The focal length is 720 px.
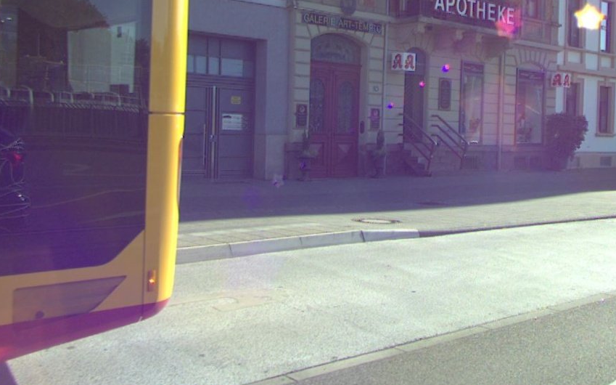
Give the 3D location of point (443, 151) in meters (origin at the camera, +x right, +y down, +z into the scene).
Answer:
(4.26, -1.23, 22.34)

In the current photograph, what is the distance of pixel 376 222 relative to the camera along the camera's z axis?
9.94 meters

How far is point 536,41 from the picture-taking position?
84.1ft

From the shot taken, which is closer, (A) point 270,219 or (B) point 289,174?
(A) point 270,219

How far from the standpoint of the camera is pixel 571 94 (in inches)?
1110

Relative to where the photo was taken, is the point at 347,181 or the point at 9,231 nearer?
the point at 9,231

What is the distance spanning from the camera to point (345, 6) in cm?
1970

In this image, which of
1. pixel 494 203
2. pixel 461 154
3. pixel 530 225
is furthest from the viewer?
pixel 461 154

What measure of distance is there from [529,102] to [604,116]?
4.96 metres

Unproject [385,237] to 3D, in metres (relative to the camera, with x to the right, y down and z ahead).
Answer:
(1.01, 0.56, 9.38)

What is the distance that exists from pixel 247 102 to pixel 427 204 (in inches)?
285

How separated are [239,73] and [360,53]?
4027mm

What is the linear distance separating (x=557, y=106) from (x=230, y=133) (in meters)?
14.4

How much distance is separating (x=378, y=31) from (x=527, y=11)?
798 centimetres

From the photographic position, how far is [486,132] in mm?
24541

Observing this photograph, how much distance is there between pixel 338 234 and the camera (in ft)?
29.6

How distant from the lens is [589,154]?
28.8 meters

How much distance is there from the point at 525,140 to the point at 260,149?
37.4 ft

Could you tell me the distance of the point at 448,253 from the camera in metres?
8.55

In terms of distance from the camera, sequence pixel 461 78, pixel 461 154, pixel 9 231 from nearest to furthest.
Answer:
pixel 9 231
pixel 461 154
pixel 461 78

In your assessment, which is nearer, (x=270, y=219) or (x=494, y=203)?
(x=270, y=219)

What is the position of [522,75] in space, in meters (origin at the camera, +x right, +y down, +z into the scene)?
(7.70, -4.02, 25.46)

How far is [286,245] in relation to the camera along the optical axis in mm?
8485
